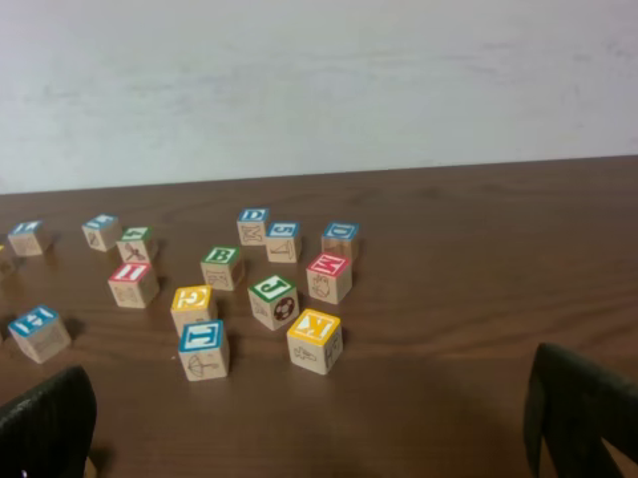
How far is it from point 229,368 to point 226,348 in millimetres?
15

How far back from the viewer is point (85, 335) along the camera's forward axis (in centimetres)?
36.5

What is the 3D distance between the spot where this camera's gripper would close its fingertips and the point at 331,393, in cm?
21.5

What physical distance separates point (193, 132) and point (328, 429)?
1.525 feet

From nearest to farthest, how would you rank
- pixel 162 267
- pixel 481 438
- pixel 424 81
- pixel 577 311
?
pixel 481 438 → pixel 577 311 → pixel 162 267 → pixel 424 81

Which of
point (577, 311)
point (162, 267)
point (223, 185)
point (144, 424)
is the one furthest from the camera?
point (223, 185)

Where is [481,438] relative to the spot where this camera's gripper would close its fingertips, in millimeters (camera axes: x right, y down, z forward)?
(102, 85, 166)

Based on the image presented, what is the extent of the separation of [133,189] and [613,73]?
2.167ft

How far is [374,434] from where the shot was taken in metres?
0.269

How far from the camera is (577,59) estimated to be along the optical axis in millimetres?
538

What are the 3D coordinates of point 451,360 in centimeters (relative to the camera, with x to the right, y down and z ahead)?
(9.4, 8.7, 31.4)

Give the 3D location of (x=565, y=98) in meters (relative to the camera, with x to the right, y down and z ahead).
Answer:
(0.315, -0.179, 0.562)

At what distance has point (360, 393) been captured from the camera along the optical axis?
0.970 feet

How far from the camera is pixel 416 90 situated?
0.564 meters

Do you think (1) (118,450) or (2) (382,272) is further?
(2) (382,272)

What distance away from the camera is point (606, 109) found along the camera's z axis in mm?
567

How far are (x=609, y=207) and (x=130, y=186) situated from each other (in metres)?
0.625

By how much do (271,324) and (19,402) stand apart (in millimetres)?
283

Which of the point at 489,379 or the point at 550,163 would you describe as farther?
the point at 550,163

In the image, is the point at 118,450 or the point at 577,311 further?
the point at 577,311

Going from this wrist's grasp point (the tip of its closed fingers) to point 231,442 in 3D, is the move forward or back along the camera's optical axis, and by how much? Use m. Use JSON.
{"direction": "forward", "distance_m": 0.175}

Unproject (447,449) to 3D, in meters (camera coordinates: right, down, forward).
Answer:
(0.075, 0.125, 0.258)

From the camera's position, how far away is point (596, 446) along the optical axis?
0.077 meters

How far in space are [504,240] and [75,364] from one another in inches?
16.03

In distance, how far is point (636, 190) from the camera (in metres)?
0.506

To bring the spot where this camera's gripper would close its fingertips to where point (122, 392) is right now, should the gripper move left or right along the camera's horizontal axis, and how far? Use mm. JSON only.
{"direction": "left", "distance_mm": 140}

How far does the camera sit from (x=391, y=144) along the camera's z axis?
1.972 feet
